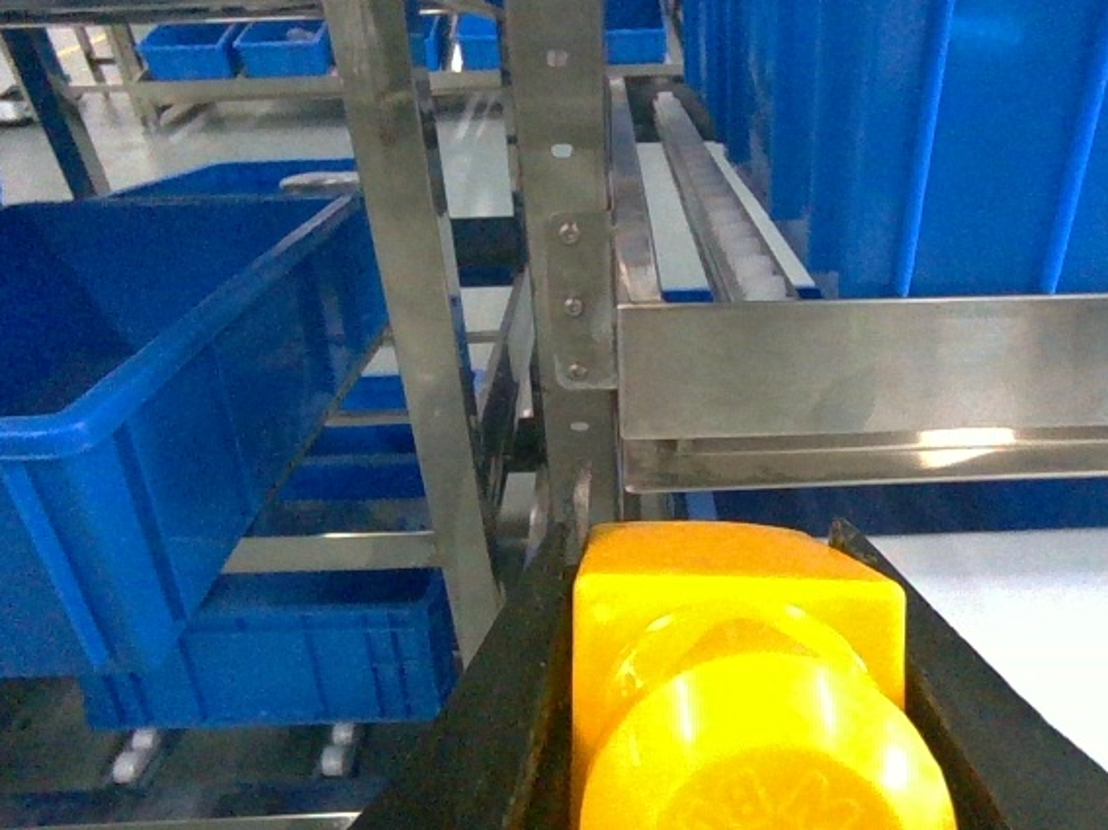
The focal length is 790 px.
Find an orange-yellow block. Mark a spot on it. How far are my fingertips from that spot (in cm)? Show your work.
Where the fingertips would meet: pixel (695, 554), depth ≈ 10.0 cm
Orange-yellow block: pixel (737, 692), depth ≈ 6.3 cm
Ahead = object depth - fingertip depth = 6.3 - 10.0 = -3.7 cm
Right of the fingertips ≈ 0.0 cm
Down from the fingertips ≈ 0.3 cm
Distance = sqrt(ahead^2 + right^2 + down^2) = sqrt((-3.7)^2 + 0.0^2 + 0.3^2) = 3.7 cm
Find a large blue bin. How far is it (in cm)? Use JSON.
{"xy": [972, 92], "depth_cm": 31.1}
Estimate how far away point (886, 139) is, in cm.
32.2
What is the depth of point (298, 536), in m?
0.561
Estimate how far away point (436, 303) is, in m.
0.453
